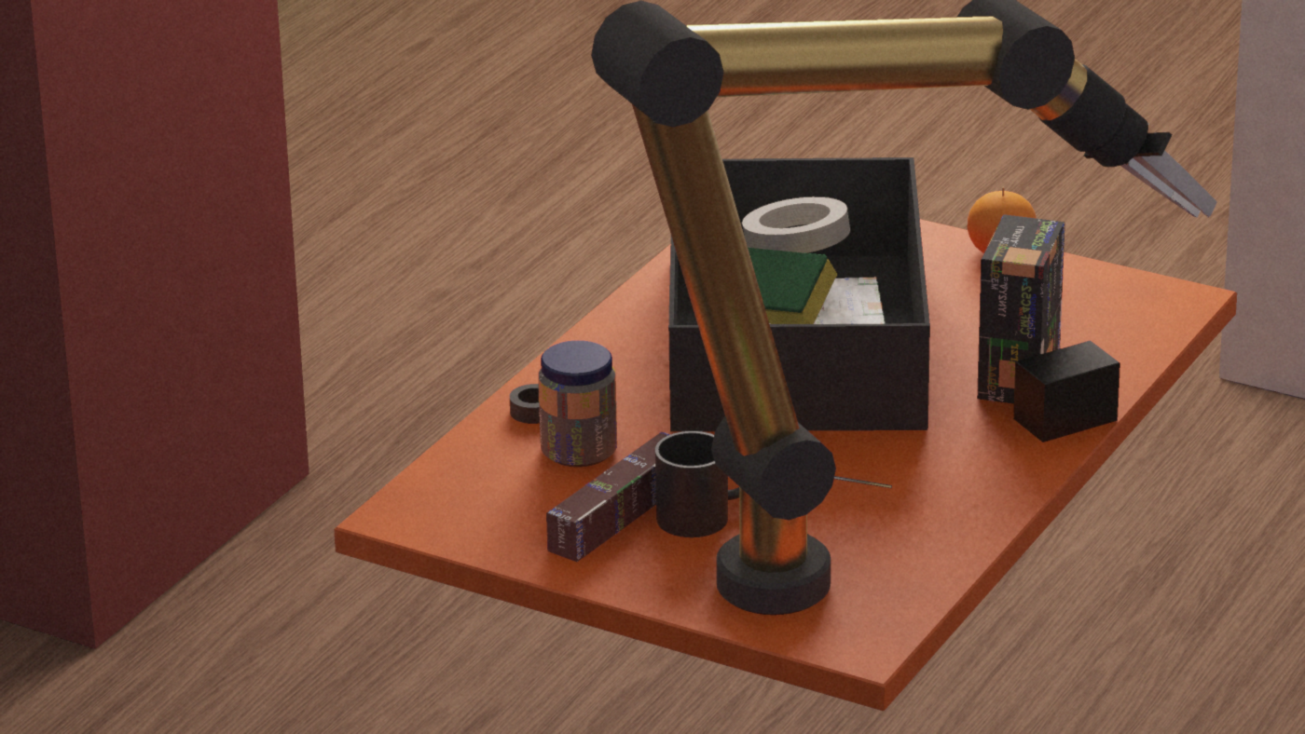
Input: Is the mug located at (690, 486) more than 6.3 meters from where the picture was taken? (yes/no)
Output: no
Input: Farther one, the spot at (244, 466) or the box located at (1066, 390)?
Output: the spot at (244, 466)
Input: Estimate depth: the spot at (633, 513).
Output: 3.86 meters
